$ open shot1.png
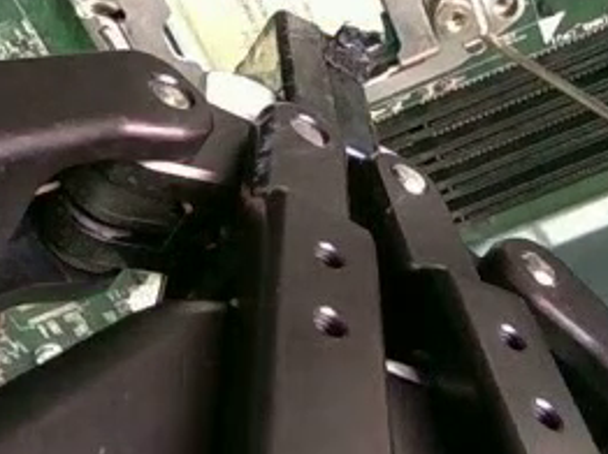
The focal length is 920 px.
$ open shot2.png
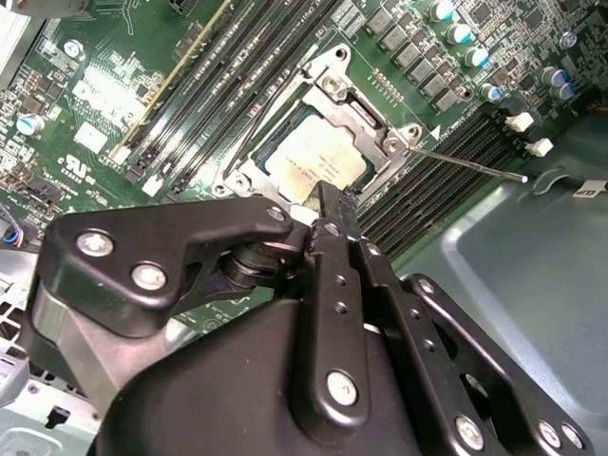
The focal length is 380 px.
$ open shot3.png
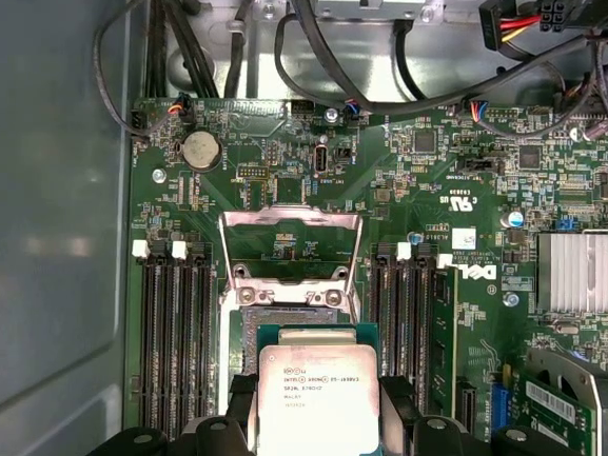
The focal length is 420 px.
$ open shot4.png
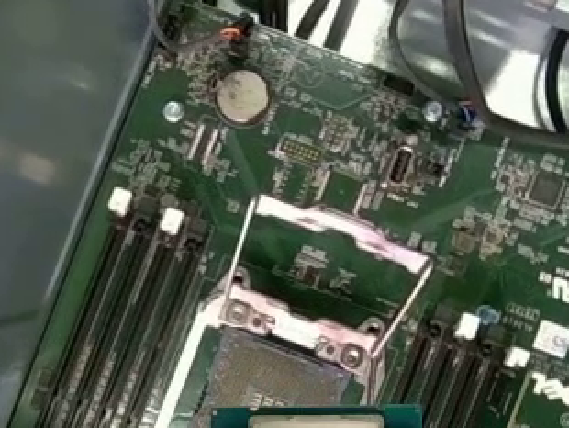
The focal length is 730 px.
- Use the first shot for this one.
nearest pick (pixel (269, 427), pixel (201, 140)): pixel (269, 427)
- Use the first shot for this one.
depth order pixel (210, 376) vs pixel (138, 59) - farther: pixel (138, 59)
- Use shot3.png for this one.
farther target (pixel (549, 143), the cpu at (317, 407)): pixel (549, 143)
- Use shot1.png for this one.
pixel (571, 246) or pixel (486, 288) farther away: pixel (571, 246)
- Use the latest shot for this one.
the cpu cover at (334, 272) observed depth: 28 cm
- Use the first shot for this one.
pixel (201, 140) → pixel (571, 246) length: 16 cm
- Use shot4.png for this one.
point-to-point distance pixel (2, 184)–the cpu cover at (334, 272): 13 cm
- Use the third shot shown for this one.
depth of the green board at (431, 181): 23 cm
